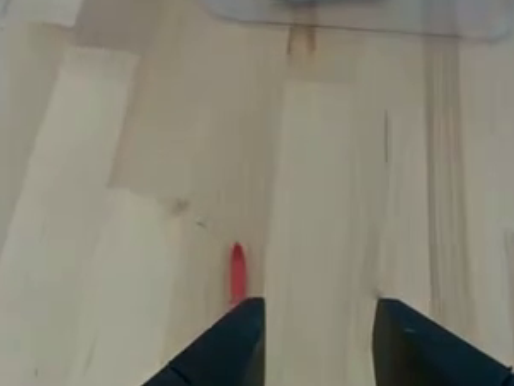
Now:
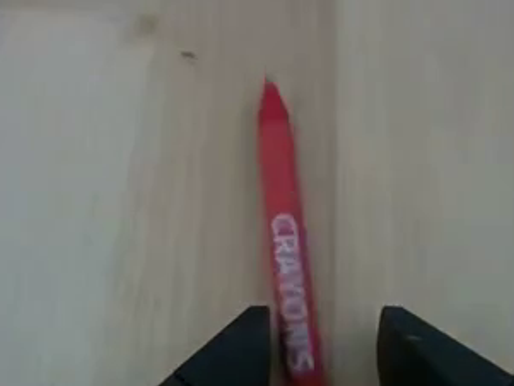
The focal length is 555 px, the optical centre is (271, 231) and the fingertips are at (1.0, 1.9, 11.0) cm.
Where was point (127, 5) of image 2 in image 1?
[175, 191]
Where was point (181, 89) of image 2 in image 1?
[195, 246]
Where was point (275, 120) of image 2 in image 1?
[238, 260]
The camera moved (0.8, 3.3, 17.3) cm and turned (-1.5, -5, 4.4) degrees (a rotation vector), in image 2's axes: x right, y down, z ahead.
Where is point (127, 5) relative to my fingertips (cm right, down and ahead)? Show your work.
In image 1: (175, 191)
Lens distortion: small
With the camera's turn undone = (175, 191) rotated by (1.5, 5, -4.4) degrees = (221, 182)
Shift in y = 182 - 5 = 177 px
Pixels from centre = 182 - 231 = -49 px
Depth = (focal length * move down - pixels from centre * move ahead) / shift = (555 * 3.3 - (-49) * 17.3) / 177 = (1831.5 - (-847.7)) / 177 = 2679.2 / 177 = 15.1 cm
Right of the camera = (x - centre x) * depth / focal length = (127 - 271) * 15.1 / 555 = -3.9 cm
Down from the camera = (y - centre y) * depth / focal length = (5 - 231) * 15.1 / 555 = -6.1 cm
Offset = (right, down, depth) - fingertips = (-3.9, -6.1, 15.1) - (1.0, 1.9, 11.0) = (-4.9, -8.0, 4.1) cm
Between the fingers? no
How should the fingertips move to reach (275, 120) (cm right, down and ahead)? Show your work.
In image 1: (238, 260)
Lens distortion: small
With the camera's turn undone = (238, 260) rotated by (1.5, 5, -4.4) degrees = (288, 246)
Shift in y = 246 - 120 = 126 px
Pixels from centre = 246 - 231 = 15 px
Depth = (focal length * move down - pixels from centre * move ahead) / shift = (555 * 3.3 - 15 * 17.3) / 126 = (1831.5 - 259.5) / 126 = 1572 / 126 = 12.5 cm
Right of the camera = (x - centre x) * depth / focal length = (275 - 271) * 12.5 / 555 = 0.1 cm
Down from the camera = (y - centre y) * depth / focal length = (120 - 231) * 12.5 / 555 = -2.5 cm
Offset = (right, down, depth) - fingertips = (0.1, -2.5, 12.5) - (1.0, 1.9, 11.0) = (-0.9, -4.4, 1.5) cm
Between the fingers? no
